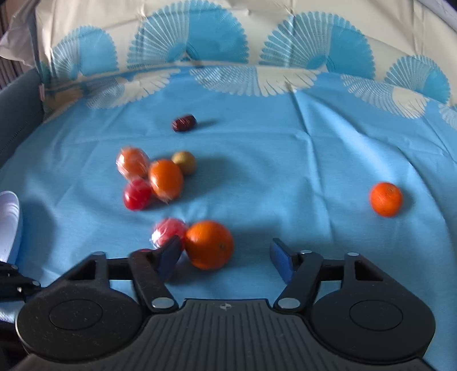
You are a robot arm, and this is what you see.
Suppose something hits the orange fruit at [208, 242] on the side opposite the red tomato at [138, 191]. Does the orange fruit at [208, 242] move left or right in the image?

left

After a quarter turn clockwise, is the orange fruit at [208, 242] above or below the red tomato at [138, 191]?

below

